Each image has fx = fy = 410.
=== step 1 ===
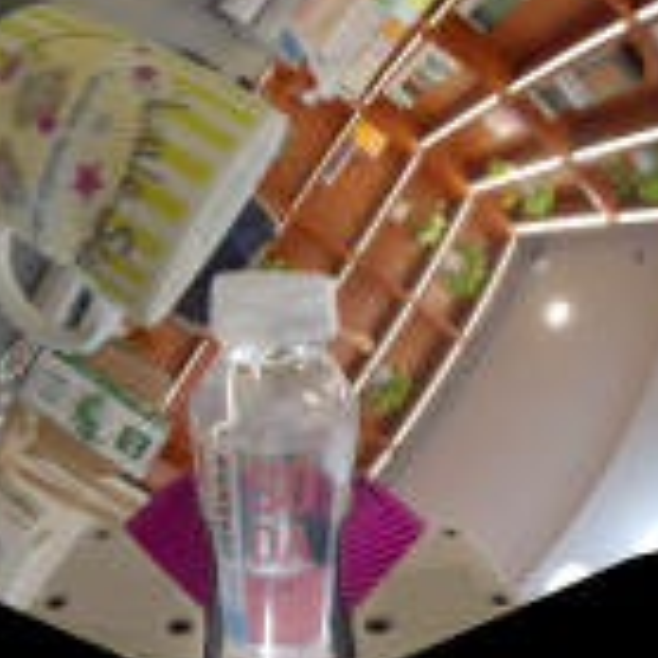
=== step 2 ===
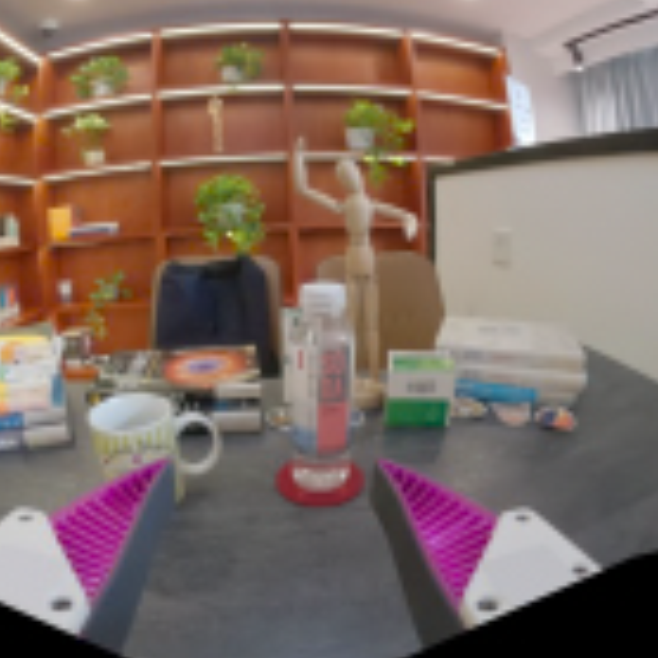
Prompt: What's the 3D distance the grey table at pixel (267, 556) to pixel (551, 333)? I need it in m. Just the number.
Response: 0.53

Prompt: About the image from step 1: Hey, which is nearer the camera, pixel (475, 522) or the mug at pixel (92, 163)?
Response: mug at pixel (92, 163)

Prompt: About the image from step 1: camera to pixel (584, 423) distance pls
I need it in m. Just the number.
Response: 1.58

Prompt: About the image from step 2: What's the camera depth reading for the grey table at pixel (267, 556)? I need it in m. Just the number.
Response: 0.29

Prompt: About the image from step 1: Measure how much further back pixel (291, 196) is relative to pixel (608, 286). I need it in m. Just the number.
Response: 0.53

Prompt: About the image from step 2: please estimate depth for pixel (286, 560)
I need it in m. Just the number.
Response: 0.29

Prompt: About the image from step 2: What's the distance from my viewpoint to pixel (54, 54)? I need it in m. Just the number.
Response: 1.73

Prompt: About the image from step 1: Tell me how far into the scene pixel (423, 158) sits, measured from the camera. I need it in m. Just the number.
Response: 2.32

